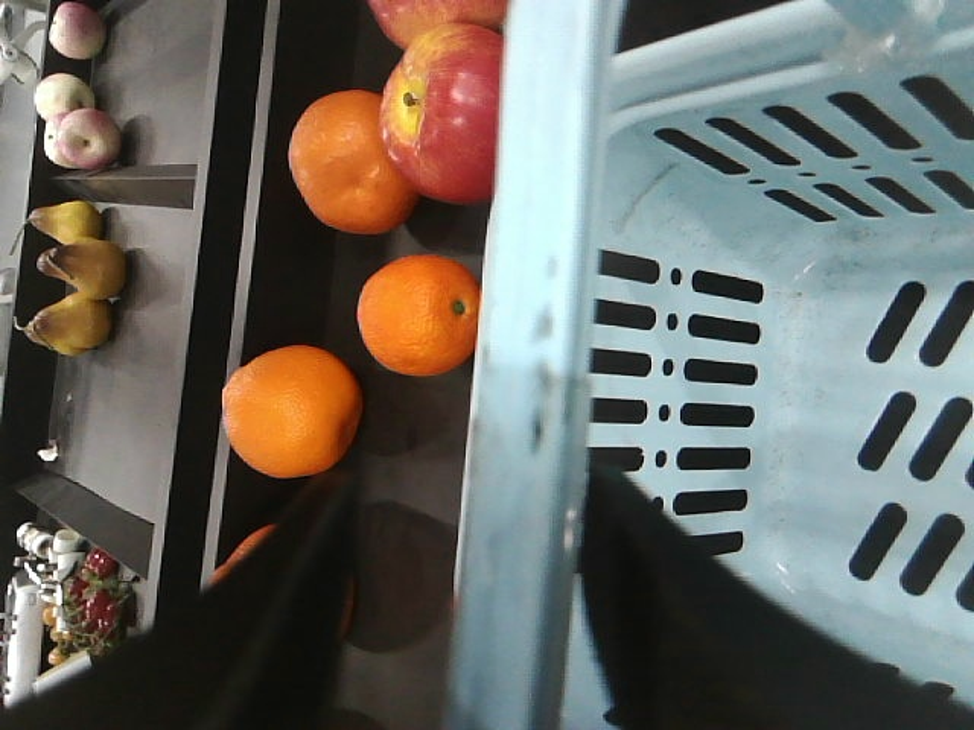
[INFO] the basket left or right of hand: right
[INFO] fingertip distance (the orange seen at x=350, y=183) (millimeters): 375
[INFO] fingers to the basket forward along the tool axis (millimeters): 175
